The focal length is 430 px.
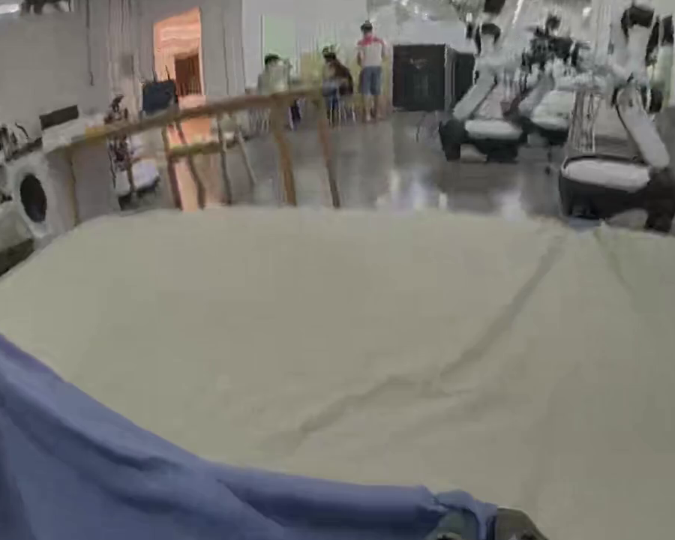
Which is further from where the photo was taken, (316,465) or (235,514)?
(316,465)

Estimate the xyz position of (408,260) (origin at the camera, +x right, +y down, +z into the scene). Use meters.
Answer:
(0.119, -0.016, 0.722)

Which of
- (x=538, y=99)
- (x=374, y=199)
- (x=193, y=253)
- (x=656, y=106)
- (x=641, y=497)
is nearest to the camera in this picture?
(x=641, y=497)

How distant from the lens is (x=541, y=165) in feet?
11.297

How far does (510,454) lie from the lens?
1.058ft

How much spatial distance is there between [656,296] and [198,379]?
0.651 m

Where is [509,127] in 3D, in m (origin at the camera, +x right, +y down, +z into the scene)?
(1.399, -1.285, 3.379)

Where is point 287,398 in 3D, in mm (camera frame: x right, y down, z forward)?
(-58, 133, 445)

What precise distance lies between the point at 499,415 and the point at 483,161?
3.499 meters

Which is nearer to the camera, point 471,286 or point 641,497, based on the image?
point 641,497

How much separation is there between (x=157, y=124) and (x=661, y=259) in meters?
2.169

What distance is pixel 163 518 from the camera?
29.8cm

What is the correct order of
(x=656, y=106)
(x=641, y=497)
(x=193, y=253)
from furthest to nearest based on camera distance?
(x=656, y=106) → (x=193, y=253) → (x=641, y=497)

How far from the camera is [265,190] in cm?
343.6

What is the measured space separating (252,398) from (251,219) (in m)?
0.668

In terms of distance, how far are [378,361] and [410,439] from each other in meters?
0.125

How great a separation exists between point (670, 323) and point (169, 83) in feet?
9.659

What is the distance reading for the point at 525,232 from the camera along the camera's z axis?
31.35 inches

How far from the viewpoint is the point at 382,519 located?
220 mm

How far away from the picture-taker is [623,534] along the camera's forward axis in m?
0.222

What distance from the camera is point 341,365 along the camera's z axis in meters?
0.481

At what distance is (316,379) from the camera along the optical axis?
1.530 ft

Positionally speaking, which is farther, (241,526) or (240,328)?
(240,328)
